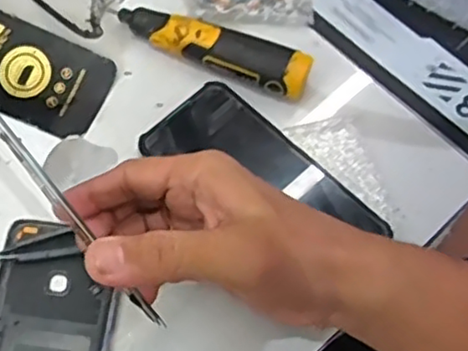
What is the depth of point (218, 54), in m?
0.453
